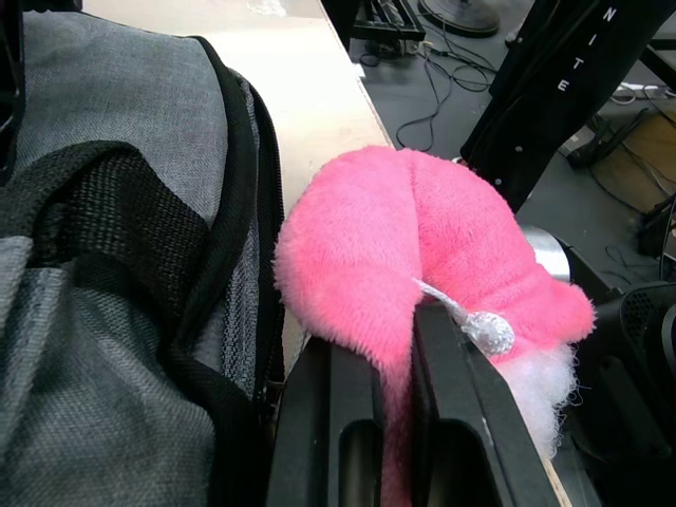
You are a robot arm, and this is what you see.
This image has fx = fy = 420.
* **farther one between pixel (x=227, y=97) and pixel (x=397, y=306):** Pixel (x=227, y=97).
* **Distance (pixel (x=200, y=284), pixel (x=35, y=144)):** 71 millimeters.
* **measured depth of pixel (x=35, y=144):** 118 millimeters.
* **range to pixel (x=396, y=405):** 67 millimeters.
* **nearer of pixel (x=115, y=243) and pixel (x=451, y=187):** Pixel (x=115, y=243).
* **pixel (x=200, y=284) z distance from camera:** 95 millimeters.
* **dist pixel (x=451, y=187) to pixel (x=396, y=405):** 59 millimeters.
